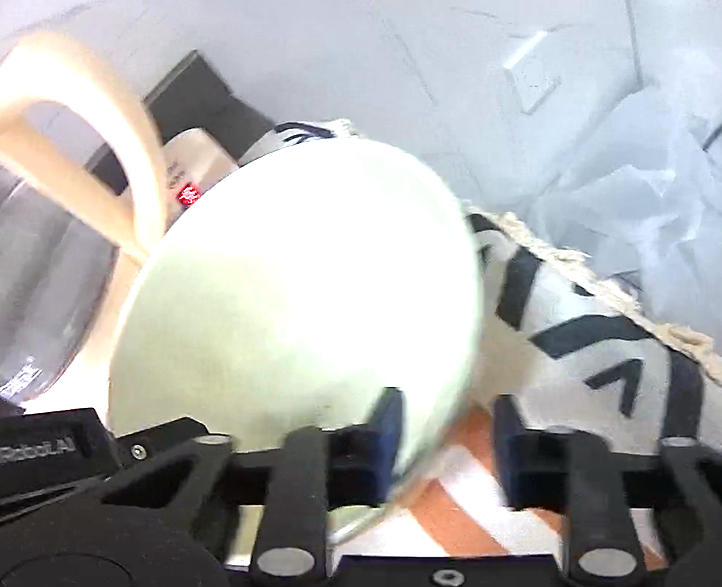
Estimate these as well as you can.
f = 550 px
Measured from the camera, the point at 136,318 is twenty-one centimetres away.
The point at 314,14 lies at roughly forty-five centimetres from the camera.
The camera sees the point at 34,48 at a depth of nineteen centimetres.
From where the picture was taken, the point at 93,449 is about twelve centimetres away.
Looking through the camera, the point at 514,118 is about sixty-eight centimetres away.
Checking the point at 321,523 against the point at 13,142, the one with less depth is the point at 321,523.
